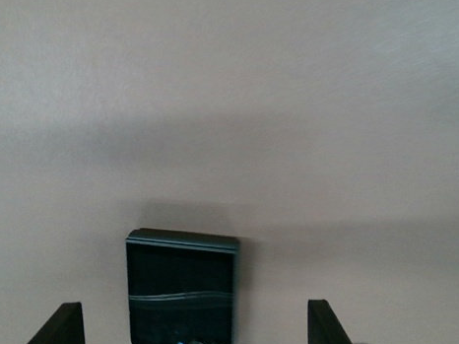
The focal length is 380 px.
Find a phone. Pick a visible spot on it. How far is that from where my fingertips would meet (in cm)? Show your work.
Where the fingertips would meet: pixel (195, 308), depth ≈ 16.4 cm
Phone: pixel (182, 292), depth ≈ 23.9 cm
Forward = object depth - fingertip depth = 23.9 - 16.4 = 7.5 cm
Right of the fingertips ≈ -1.3 cm
Down from the fingertips ≈ 1.7 cm
Total distance = sqrt(forward^2 + right^2 + down^2) = sqrt(7.5^2 + (-1.3)^2 + 1.7^2) = 7.8 cm
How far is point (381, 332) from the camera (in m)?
0.23
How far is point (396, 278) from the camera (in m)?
0.23
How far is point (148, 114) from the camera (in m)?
0.23
